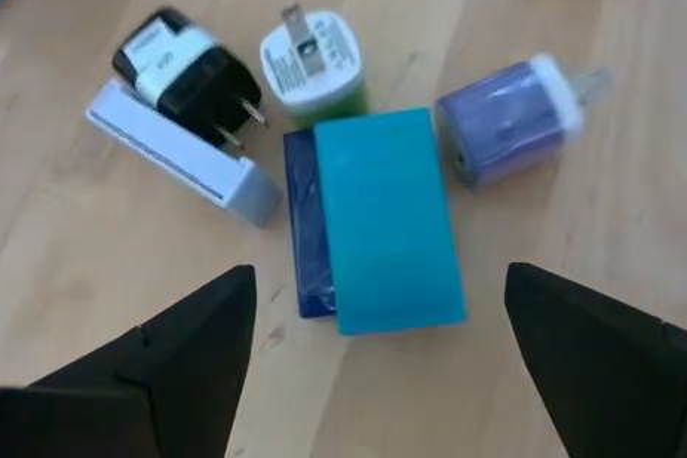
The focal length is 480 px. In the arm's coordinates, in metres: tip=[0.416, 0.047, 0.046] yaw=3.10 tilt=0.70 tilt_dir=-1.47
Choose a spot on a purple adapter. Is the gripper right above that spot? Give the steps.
Purple adapter: at (506, 129)
Going straight down, the gripper lands at: (382, 294)
Offset right in the picture ≈ 0.038 m
Offset up in the picture ≈ 0.046 m
Picture right, in the arm's axes = (cos(yaw), sin(yaw)) = (cos(3.10), sin(3.10)) = (-0.999, 0.042)
Picture up, in the arm's axes = (-sin(yaw), cos(yaw)) = (-0.042, -0.999)
Move = offset right × picture right + offset up × picture up = 0.038 × (-0.999, 0.042) + 0.046 × (-0.042, -0.999) = (-0.040, -0.044) m
Goal = tip + move = (0.416, 0.047) + (-0.040, -0.044) = (0.376, 0.003) m
Length of the move = √((-0.040)² + (-0.044)²) = 0.059 m
Lined up (within 0.02 m)? 0.059 ≥ 0.02, so no
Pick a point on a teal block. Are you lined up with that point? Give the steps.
Teal block: at (388, 220)
Going straight down, the gripper lands at: (382, 294)
Offset right in the picture ≈ 0.002 m
Offset up in the picture ≈ 0.020 m
Picture right, in the arm's axes = (cos(yaw), sin(yaw)) = (cos(3.10), sin(3.10)) = (-0.999, 0.042)
Picture up, in the arm's axes = (-sin(yaw), cos(yaw)) = (-0.042, -0.999)
Move = offset right × picture right + offset up × picture up = 0.002 × (-0.999, 0.042) + 0.020 × (-0.042, -0.999) = (-0.003, -0.020) m
Goal = tip + move = (0.416, 0.047) + (-0.003, -0.020) = (0.413, 0.027) m
Length of the move = √((-0.003)² + (-0.020)²) = 0.02022 m
Lined up (within 0.02 m)? 0.02022 ≥ 0.02, so no
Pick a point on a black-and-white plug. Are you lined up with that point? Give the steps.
Black-and-white plug: at (186, 70)
Going straight down, the gripper lands at: (382, 294)
Offset right in the picture ≈ -0.061 m
Offset up in the picture ≈ 0.074 m
Picture right, in the arm's axes = (cos(yaw), sin(yaw)) = (cos(3.10), sin(3.10)) = (-0.999, 0.042)
Picture up, in the arm's axes = (-sin(yaw), cos(yaw)) = (-0.042, -0.999)
Move = offset right × picture right + offset up × picture up = -0.061 × (-0.999, 0.042) + 0.074 × (-0.042, -0.999) = (0.058, -0.076) m
Goal = tip + move = (0.416, 0.047) + (0.058, -0.076) = (0.474, -0.029) m
Length of the move = √(0.058² + (-0.076)²) = 0.096 m
Lined up (within 0.02 m)? 0.096 ≥ 0.02, so no
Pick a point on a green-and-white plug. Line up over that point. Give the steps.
Green-and-white plug: at (315, 60)
Going straight down, the gripper lands at: (382, 294)
Offset right in the picture ≈ -0.017 m
Offset up in the picture ≈ 0.068 m
Picture right, in the arm's axes = (cos(yaw), sin(yaw)) = (cos(3.10), sin(3.10)) = (-0.999, 0.042)
Picture up, in the arm's axes = (-sin(yaw), cos(yaw)) = (-0.042, -0.999)
Move = offset right × picture right + offset up × picture up = -0.017 × (-0.999, 0.042) + 0.068 × (-0.042, -0.999) = (0.014, -0.069) m
Goal = tip + move = (0.416, 0.047) + (0.014, -0.069) = (0.430, -0.022) m
Length of the move = √(0.014² + (-0.069)²) = 0.070 m
Lined up before moving (within 0.02 m)? 0.070 ≥ 0.02, so no
